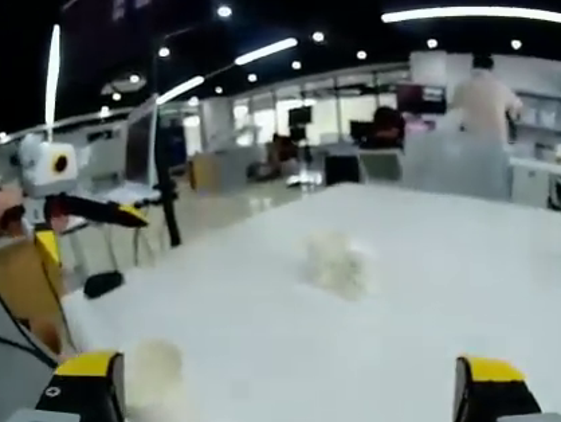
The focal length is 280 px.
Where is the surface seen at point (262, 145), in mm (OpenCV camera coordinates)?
(-351, -1267, 5439)

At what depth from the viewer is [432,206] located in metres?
0.866

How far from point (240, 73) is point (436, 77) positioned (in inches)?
149.86

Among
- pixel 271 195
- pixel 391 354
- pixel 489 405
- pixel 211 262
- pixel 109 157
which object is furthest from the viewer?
pixel 109 157

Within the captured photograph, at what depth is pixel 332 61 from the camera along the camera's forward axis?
16.891ft

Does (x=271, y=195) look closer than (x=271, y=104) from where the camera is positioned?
Yes

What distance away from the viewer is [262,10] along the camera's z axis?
3.186m

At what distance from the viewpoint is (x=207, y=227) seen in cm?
332.9

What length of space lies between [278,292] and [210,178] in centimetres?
495.0

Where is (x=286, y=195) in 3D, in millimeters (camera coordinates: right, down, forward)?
(95, -242, 4467)

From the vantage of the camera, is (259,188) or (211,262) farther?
(259,188)

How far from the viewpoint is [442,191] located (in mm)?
1021

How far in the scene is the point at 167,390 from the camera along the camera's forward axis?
0.158 m

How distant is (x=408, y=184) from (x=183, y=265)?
94.6 cm

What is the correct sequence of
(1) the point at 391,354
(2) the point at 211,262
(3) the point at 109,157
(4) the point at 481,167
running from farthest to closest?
(3) the point at 109,157
(4) the point at 481,167
(2) the point at 211,262
(1) the point at 391,354

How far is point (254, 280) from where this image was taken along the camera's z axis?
511 mm

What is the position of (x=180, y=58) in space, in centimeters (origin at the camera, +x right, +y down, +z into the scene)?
(-176.8, -273.6, 433.4)

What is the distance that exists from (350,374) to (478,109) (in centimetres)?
244.2

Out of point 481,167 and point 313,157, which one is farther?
point 313,157

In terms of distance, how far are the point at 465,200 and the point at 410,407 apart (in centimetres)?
91.0

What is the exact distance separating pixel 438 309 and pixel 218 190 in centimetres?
509.5

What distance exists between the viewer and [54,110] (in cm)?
424.0

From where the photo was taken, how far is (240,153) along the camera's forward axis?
17.256 ft
